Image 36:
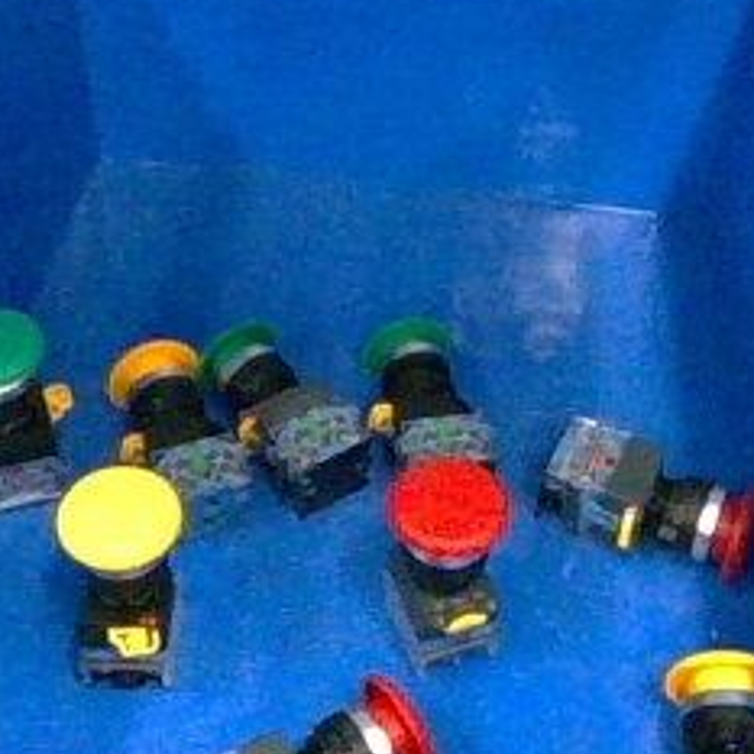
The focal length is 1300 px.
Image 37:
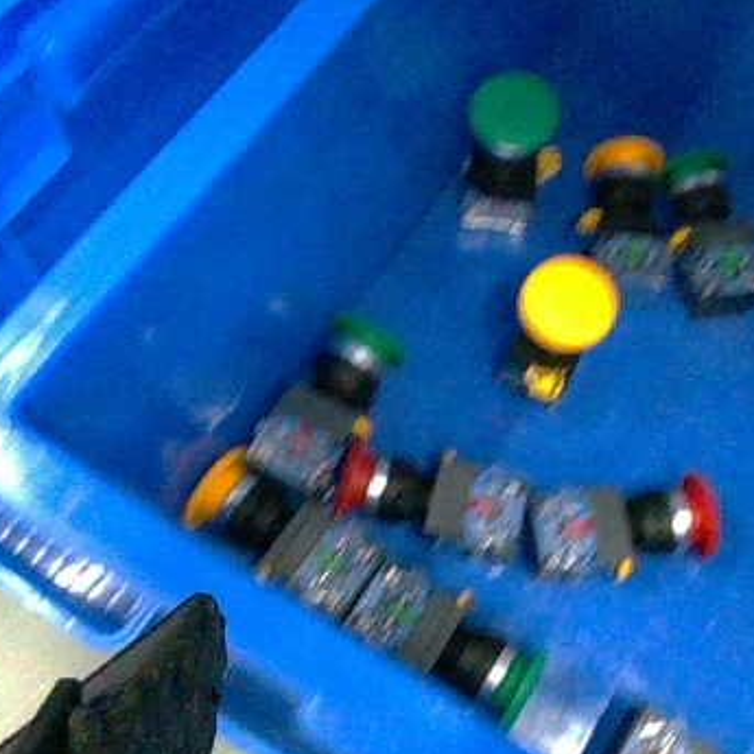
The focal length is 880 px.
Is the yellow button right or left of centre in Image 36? left
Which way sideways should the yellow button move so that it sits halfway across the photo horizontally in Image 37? left
